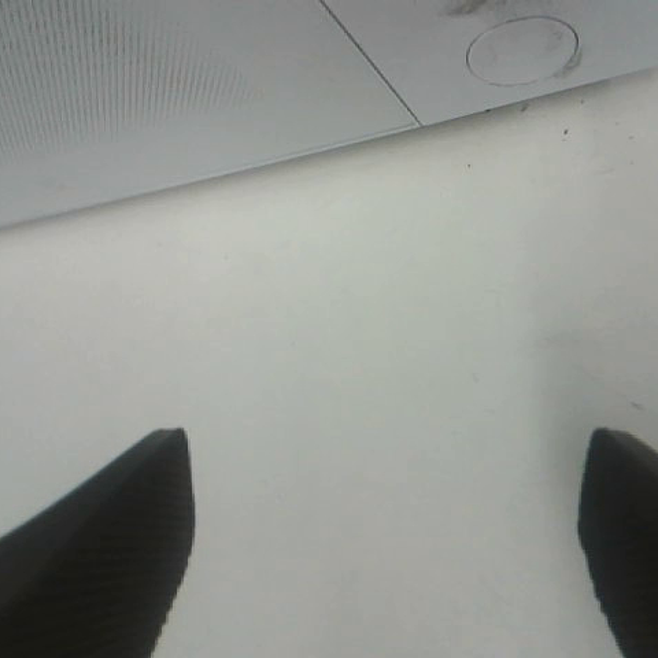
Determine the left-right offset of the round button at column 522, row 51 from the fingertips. Right 49 mm
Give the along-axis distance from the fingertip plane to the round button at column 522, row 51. 142 mm
